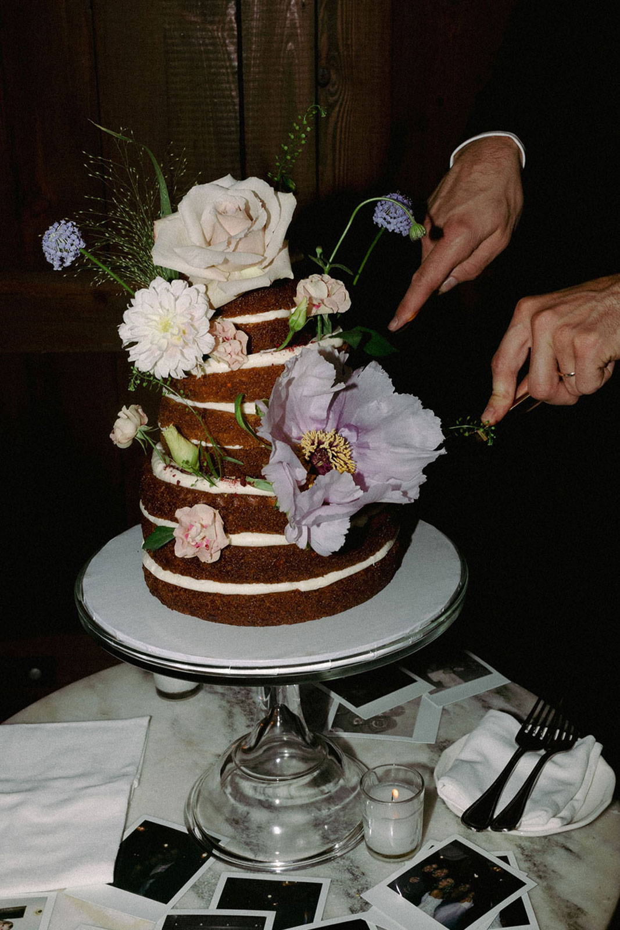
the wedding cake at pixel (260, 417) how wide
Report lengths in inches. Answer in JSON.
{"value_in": 9.0}
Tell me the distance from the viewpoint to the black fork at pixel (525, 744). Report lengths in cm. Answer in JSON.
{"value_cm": 107.6}
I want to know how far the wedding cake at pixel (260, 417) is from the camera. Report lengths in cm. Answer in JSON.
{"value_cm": 97.8}
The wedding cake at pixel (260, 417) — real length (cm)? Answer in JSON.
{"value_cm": 33.9}
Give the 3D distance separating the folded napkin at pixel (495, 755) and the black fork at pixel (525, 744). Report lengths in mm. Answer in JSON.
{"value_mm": 27}
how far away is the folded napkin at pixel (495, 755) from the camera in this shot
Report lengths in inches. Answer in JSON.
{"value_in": 42.3}
